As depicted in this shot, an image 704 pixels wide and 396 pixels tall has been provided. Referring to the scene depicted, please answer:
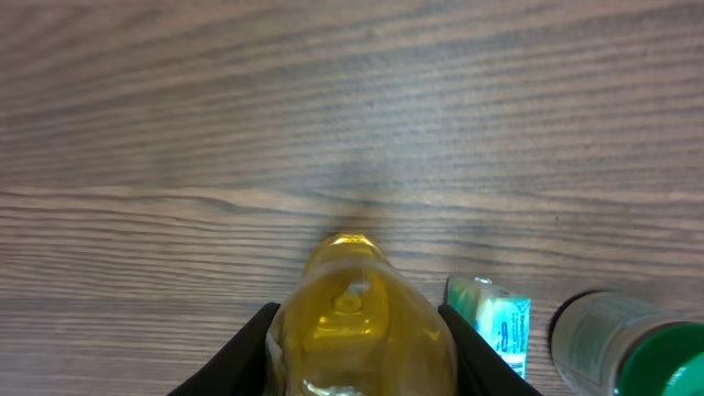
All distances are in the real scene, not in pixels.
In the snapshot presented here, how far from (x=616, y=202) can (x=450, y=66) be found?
0.442 ft

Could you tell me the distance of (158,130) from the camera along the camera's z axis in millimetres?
233

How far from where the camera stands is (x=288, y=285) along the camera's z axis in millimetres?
228

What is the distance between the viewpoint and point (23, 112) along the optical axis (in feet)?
0.774

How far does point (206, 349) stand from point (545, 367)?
0.708ft

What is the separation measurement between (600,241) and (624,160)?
0.053 metres

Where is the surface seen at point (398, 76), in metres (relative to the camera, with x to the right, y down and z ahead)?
(0.029, -0.078, 0.228)

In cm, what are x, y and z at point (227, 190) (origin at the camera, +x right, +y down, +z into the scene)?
(-8.1, -0.5, 23.1)

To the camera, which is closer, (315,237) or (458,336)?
(458,336)

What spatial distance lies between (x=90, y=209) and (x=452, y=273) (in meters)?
0.239

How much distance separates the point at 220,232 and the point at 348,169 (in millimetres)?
92

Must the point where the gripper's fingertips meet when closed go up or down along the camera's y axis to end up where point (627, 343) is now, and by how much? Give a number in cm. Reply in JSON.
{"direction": "down", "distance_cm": 3.3}

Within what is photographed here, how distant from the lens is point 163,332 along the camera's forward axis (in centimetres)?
23.1

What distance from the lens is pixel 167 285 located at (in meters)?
0.231

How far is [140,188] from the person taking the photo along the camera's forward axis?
0.763 feet

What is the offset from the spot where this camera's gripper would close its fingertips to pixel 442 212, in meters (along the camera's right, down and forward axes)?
(0.057, -0.025, 0.130)

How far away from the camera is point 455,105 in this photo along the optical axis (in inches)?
8.90

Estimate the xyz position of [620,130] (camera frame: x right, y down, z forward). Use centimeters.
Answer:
(16.8, -4.3, 22.2)

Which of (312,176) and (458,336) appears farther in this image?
(312,176)

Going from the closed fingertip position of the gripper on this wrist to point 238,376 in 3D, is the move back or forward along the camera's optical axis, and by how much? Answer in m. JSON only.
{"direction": "back", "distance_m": 0.037}

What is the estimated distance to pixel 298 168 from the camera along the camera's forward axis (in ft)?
0.752

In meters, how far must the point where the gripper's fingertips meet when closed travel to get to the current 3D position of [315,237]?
0.135

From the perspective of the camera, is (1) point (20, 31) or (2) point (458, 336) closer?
(2) point (458, 336)

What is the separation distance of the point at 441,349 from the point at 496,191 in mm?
174

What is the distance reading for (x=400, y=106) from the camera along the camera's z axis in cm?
22.7
